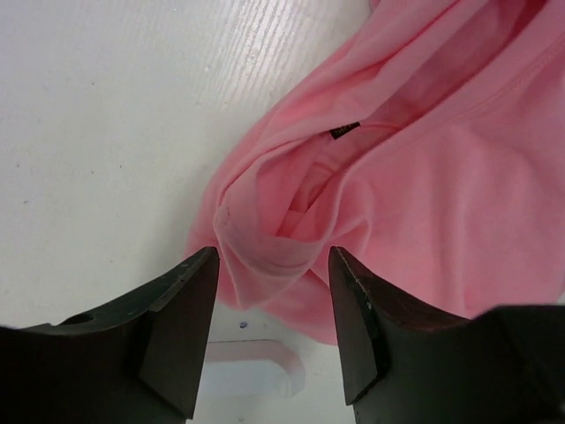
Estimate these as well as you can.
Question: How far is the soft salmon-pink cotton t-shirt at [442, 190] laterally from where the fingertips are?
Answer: 0.095 m to the right.

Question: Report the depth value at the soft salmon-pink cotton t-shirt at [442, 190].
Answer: Around 0.194 m.

